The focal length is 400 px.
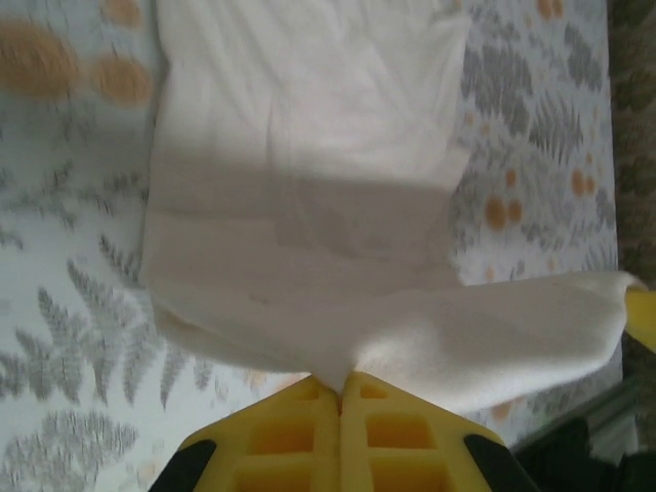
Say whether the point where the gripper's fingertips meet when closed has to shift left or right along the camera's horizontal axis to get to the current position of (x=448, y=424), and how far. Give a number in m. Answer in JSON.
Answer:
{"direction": "right", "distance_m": 0.018}

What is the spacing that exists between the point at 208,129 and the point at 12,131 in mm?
97

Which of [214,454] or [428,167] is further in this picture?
[428,167]

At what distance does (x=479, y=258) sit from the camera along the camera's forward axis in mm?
410

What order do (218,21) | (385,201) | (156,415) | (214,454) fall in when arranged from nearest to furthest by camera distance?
1. (214,454)
2. (156,415)
3. (218,21)
4. (385,201)

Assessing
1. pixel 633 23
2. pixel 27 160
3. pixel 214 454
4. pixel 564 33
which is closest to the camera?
pixel 214 454

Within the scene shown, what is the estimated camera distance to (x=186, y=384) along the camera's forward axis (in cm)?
23.1

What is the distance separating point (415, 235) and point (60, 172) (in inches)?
10.19

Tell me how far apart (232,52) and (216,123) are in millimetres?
50

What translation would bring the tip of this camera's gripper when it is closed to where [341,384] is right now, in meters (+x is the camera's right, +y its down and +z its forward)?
(0.000, -0.006, -0.011)

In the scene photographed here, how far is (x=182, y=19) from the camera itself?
23.9 cm

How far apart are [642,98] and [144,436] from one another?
0.818 m

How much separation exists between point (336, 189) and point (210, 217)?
100 mm

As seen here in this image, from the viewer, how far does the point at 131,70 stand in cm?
22.1

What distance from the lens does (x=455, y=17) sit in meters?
0.399

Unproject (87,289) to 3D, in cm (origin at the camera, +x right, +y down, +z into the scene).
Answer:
(-12.6, 2.2, 20.5)

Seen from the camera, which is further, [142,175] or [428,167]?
[428,167]

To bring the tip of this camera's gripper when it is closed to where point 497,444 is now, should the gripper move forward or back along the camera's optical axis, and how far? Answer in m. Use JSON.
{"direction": "back", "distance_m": 0.033}

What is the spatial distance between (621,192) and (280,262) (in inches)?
26.11

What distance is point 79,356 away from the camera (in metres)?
0.201

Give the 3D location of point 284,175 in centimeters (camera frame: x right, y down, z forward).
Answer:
(-3.2, -4.9, 27.4)

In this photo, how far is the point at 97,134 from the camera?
0.210 meters

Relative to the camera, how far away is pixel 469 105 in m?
0.410

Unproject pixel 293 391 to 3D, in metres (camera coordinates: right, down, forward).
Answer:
(-0.008, 0.029, 0.080)

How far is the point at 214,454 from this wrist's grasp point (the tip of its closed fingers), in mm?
40

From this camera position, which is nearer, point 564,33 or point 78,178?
point 78,178

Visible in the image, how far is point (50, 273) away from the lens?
7.70 inches
